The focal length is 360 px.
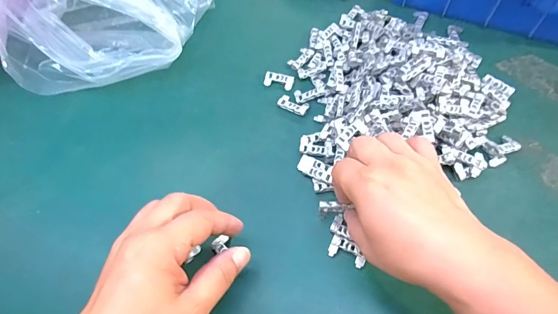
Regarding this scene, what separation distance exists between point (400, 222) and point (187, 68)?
0.276 metres

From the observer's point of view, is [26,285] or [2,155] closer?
[26,285]

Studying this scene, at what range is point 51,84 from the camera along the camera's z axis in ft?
1.186

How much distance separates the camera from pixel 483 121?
1.085ft

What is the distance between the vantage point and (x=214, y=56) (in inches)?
15.46

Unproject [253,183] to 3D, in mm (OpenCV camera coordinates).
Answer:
(-23, 24, 326)

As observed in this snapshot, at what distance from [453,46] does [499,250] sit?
0.247 meters

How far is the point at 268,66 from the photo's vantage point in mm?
386

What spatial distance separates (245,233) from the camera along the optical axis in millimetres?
303

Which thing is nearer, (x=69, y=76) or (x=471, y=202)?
(x=471, y=202)

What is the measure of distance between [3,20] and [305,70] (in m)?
0.287

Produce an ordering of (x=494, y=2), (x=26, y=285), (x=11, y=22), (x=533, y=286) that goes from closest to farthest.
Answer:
1. (x=533, y=286)
2. (x=26, y=285)
3. (x=11, y=22)
4. (x=494, y=2)

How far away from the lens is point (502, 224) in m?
0.296

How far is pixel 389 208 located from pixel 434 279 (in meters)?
0.046

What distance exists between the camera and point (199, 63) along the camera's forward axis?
388mm

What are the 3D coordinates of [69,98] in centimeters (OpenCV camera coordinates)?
(-21.3, -5.9, 36.6)

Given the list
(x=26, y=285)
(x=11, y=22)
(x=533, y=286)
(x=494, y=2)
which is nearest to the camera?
(x=533, y=286)

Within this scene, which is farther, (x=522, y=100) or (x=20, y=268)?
(x=522, y=100)

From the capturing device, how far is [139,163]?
1.119 ft

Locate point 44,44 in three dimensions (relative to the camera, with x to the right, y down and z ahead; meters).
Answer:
(-0.230, -0.110, 0.353)

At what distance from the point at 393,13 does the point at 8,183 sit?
0.428m

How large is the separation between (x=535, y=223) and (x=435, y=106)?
0.410 ft

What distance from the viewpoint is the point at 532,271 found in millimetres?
193
